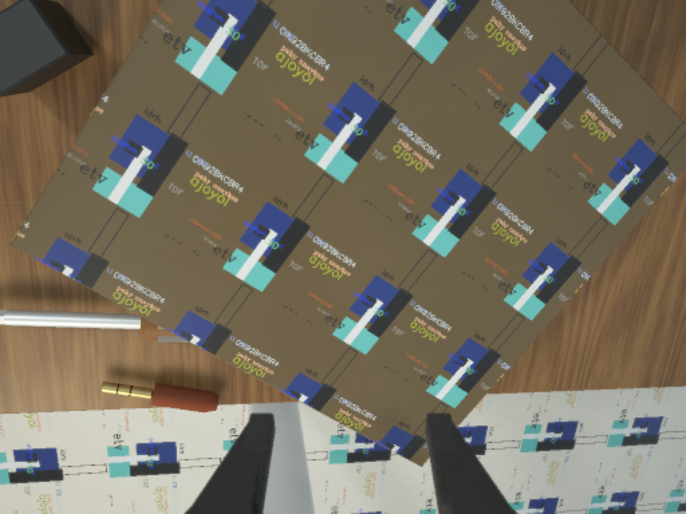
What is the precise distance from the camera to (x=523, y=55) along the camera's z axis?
23.2 cm

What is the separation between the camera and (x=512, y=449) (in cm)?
148.3

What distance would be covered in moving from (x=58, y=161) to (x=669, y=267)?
0.388 m

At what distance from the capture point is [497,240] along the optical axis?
0.855 ft

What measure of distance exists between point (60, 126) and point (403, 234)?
18.5 centimetres

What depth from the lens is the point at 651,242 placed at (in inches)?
14.35

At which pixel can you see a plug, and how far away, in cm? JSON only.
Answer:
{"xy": [168, 396], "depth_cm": 33.0}

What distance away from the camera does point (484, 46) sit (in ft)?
0.748

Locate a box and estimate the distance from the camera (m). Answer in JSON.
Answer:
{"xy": [359, 192], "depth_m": 0.241}

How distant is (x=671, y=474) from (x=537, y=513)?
1.399 feet

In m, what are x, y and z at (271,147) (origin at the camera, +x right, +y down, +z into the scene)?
(-0.030, -0.046, 0.228)

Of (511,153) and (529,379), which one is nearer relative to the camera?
(511,153)

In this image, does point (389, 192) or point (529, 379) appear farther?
point (529, 379)

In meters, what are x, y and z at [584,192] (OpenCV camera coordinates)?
(0.115, -0.031, 0.259)

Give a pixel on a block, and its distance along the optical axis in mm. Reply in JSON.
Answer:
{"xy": [36, 46], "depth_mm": 230}

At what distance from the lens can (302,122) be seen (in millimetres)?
226

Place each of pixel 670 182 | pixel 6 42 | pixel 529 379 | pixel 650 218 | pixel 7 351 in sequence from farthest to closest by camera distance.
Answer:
pixel 529 379
pixel 650 218
pixel 7 351
pixel 670 182
pixel 6 42

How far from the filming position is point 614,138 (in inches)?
9.93

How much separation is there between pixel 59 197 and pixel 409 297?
15.9 cm

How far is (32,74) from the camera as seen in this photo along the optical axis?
234 mm

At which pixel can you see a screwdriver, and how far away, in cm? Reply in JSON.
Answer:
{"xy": [87, 321], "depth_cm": 30.2}
